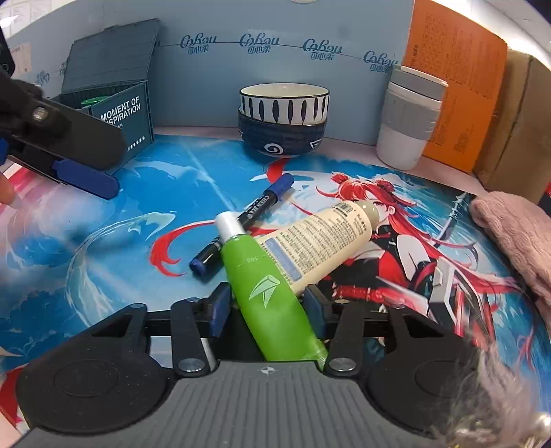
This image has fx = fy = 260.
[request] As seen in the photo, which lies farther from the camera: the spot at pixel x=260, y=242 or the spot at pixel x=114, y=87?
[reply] The spot at pixel x=114, y=87 is more distant.
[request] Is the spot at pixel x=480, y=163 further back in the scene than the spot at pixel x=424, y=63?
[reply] Yes
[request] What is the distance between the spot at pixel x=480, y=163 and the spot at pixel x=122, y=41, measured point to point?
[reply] 625 millimetres or so.
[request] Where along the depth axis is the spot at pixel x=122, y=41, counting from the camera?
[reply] Roughly 249 millimetres from the viewpoint.
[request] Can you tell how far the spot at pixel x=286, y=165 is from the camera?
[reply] Close to 294 millimetres.
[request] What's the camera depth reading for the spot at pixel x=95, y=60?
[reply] 262 millimetres or so.
